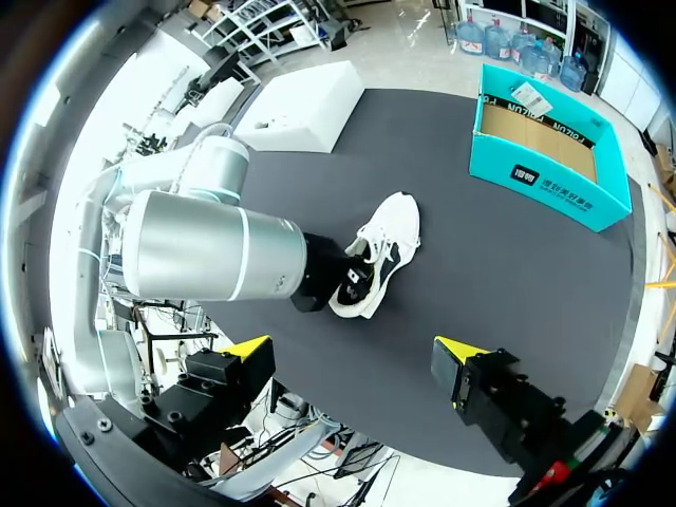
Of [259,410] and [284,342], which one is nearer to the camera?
[284,342]

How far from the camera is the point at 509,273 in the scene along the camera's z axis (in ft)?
1.265

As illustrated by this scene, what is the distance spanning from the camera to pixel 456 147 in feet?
1.540

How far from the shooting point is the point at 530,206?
382mm

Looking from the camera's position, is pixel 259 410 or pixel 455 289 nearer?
pixel 455 289

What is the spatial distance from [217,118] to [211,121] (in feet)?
0.326

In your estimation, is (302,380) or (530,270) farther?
(302,380)

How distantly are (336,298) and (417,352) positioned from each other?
208 millimetres

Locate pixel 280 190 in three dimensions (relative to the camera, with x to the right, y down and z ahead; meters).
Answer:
(-0.233, -0.220, 0.654)

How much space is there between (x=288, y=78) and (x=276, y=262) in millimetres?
783

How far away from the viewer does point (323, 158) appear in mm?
613

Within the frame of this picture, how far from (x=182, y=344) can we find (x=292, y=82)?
2903 mm

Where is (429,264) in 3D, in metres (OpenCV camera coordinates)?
(0.161, 0.010, 0.454)

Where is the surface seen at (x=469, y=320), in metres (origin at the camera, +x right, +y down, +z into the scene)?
(0.239, 0.125, 0.402)

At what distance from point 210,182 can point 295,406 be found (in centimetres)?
117.8

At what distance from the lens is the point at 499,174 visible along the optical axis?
383 mm

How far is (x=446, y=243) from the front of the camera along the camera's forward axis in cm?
44.8

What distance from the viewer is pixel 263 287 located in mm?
209

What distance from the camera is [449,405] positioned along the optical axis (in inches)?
14.89

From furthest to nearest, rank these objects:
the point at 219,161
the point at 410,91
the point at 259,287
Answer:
1. the point at 410,91
2. the point at 219,161
3. the point at 259,287

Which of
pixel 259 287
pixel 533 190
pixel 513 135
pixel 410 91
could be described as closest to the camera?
pixel 259 287

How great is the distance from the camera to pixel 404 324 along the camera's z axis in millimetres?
452

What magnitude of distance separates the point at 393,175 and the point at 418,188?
0.244 feet
